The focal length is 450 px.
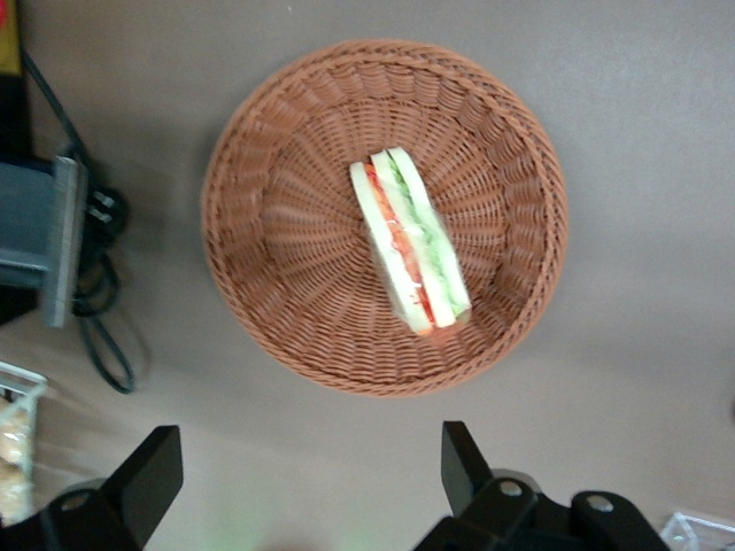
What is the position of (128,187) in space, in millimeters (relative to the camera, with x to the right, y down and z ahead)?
(-231, -89, 422)

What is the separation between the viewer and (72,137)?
40.7 cm

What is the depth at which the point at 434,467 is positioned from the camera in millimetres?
504

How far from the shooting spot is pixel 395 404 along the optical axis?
478 mm

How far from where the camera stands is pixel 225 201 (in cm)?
36.8

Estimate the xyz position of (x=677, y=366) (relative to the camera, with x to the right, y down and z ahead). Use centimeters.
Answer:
(29.8, 8.3, 43.0)

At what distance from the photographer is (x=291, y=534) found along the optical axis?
56.5 centimetres

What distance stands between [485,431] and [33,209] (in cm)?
47.9

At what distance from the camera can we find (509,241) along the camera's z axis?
0.384 meters

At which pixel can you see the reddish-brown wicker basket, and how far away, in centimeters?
[288,230], 40.5 centimeters

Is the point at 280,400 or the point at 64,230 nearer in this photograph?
the point at 64,230

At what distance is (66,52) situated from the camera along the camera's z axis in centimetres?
38.4

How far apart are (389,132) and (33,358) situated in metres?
0.476

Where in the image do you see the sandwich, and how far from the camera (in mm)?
(410, 255), 310 mm

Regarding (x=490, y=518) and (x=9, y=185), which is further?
(x=9, y=185)

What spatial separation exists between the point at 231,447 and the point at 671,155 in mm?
534

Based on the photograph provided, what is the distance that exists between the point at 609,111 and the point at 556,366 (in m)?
0.238

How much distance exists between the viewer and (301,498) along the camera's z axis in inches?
21.33

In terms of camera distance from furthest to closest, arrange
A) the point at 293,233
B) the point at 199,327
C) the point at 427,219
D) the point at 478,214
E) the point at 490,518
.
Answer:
the point at 199,327
the point at 293,233
the point at 478,214
the point at 427,219
the point at 490,518
